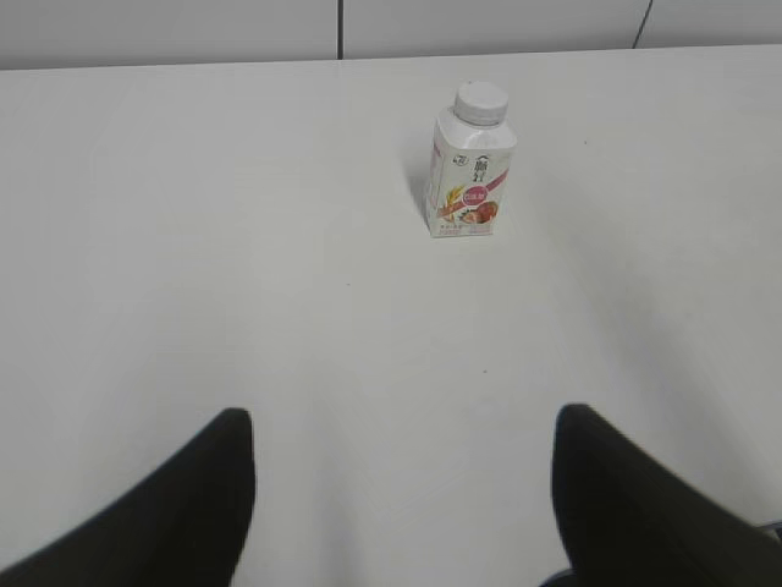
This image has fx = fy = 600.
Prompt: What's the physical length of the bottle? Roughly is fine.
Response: 119 mm

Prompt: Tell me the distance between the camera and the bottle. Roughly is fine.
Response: 421 mm

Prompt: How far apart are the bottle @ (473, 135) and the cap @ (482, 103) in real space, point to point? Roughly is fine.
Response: 22 mm

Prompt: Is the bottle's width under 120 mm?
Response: yes

